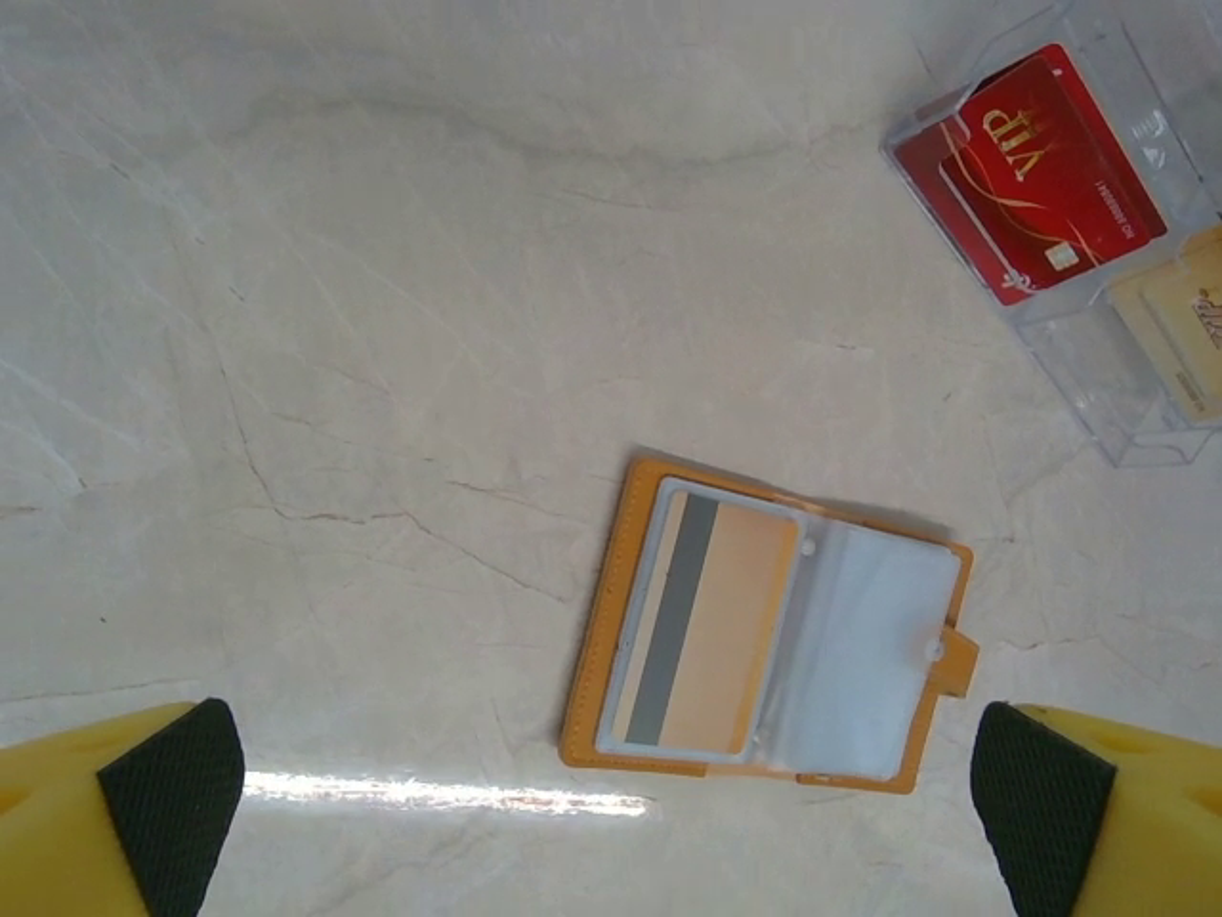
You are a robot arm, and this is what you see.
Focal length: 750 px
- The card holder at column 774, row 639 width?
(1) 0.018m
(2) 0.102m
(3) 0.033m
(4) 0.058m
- 2
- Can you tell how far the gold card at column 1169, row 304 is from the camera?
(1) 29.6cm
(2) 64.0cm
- 1
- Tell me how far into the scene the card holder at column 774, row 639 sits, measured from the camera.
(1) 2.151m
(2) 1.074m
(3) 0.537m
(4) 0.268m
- 4
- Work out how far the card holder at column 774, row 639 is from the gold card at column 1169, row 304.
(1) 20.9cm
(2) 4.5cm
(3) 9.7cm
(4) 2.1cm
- 1
